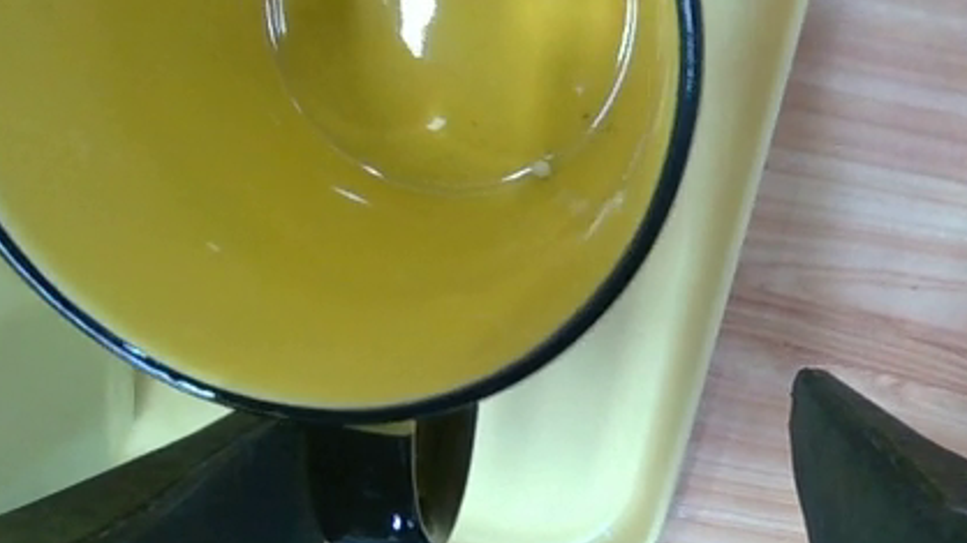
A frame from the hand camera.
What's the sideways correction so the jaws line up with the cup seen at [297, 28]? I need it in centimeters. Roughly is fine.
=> 5 cm to the left
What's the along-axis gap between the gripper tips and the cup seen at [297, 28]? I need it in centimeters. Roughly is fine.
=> 6 cm
